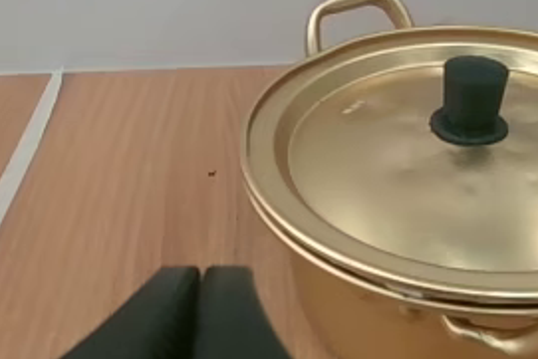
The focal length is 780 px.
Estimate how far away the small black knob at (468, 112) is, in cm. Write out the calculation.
Physical span ≈ 3.1 cm
Edges: (467, 146), (470, 56)
Span in pixels = sqrt((470 - 467)^2 + (146 - 56)^2) = 90 px
Distance = focal length * physical span / span in pixels = 780 * 3.1 / 90 = 26.9 cm
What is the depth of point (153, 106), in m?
0.459
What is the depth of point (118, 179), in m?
0.396
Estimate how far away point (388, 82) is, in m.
0.325
